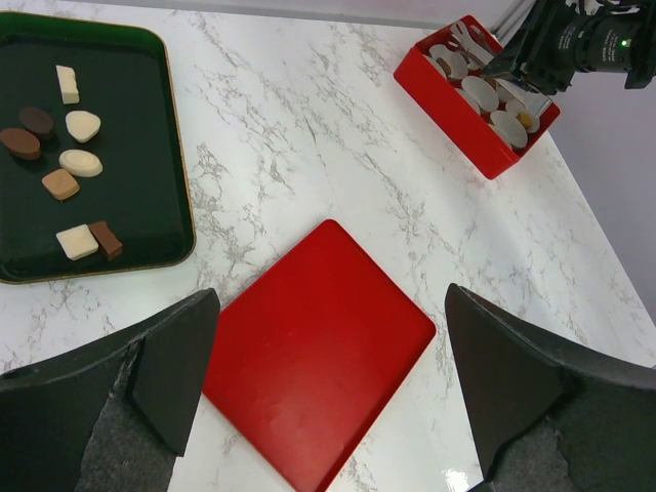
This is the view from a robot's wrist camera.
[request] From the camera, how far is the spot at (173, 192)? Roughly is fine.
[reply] Roughly 18 in from the viewpoint.
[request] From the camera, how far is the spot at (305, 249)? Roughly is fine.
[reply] Roughly 19 in from the viewpoint.
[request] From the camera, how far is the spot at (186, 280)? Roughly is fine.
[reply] Roughly 17 in from the viewpoint.
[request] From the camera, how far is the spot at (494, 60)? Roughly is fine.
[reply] Roughly 22 in from the viewpoint.
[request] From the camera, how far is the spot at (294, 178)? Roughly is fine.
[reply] Roughly 20 in from the viewpoint.
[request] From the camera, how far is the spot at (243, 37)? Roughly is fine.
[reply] Roughly 23 in from the viewpoint.
